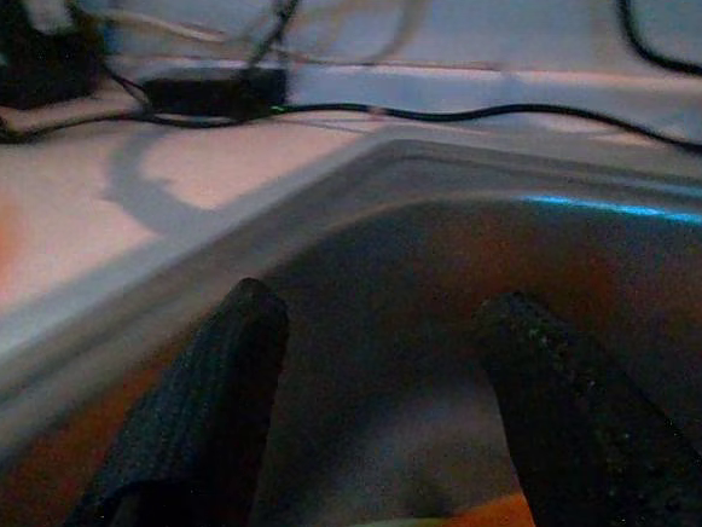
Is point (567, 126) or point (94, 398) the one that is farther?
point (567, 126)

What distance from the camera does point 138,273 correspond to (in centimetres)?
21.8

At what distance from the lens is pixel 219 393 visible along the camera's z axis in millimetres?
67

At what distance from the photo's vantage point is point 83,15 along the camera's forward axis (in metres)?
0.543

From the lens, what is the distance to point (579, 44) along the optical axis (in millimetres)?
310

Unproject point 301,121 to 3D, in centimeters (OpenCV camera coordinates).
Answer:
(-4.1, -11.6, 40.2)

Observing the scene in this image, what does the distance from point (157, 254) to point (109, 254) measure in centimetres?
2.5

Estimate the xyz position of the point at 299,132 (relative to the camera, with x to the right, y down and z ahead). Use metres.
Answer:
(-0.040, -0.101, 0.379)

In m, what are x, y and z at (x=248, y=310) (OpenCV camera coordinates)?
(-0.018, 0.008, 0.088)

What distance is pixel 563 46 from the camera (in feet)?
1.037

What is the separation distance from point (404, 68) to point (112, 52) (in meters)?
0.360

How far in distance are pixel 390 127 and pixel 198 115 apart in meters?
0.182

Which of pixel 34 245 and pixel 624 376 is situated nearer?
pixel 624 376

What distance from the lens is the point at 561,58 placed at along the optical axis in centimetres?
32.1

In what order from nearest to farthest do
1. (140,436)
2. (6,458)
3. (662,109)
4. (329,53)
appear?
(140,436) < (6,458) < (662,109) < (329,53)

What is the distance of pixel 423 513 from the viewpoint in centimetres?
27.8

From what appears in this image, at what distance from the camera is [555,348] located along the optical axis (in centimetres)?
7.5

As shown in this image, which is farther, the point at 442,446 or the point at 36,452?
the point at 442,446

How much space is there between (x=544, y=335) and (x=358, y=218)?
0.189m

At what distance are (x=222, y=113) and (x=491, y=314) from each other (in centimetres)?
38.5

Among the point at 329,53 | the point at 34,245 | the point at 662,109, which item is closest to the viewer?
the point at 34,245

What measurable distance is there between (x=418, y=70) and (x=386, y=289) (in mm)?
192

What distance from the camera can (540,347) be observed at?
78 millimetres
